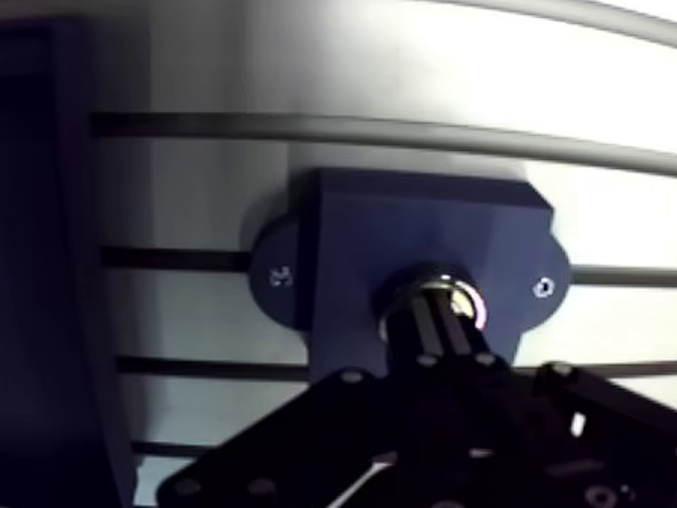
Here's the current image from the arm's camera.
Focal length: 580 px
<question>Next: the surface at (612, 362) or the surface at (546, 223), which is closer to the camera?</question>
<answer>The surface at (546, 223).</answer>
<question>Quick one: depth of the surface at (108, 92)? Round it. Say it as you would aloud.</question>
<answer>Seventeen centimetres.</answer>
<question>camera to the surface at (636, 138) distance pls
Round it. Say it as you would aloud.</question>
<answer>Nineteen centimetres.</answer>
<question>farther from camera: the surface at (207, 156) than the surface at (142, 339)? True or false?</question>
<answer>False.</answer>
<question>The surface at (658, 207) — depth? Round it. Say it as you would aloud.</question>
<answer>Twenty-one centimetres.</answer>
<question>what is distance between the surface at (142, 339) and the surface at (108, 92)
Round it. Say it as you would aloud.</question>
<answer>Ten centimetres.</answer>
